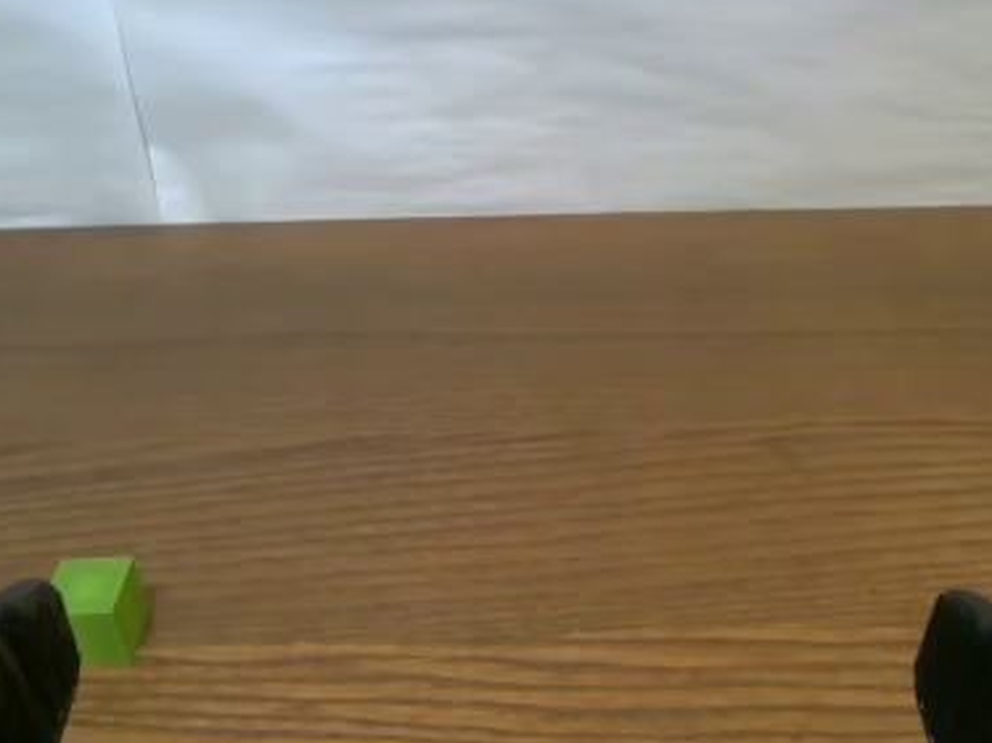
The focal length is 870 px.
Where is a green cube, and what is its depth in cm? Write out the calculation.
Pixel: (99, 583)
Edge pixels: (100, 559), (100, 664)
Apparent size = 664 - 559 = 105 px
Physical size ≈ 3.6 cm
Distance = focal length * physical size / apparent size = 870 * 3.6 / 105 = 29.8 cm
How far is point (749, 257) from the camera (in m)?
0.575
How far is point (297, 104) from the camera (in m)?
0.594
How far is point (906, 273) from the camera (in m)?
0.552
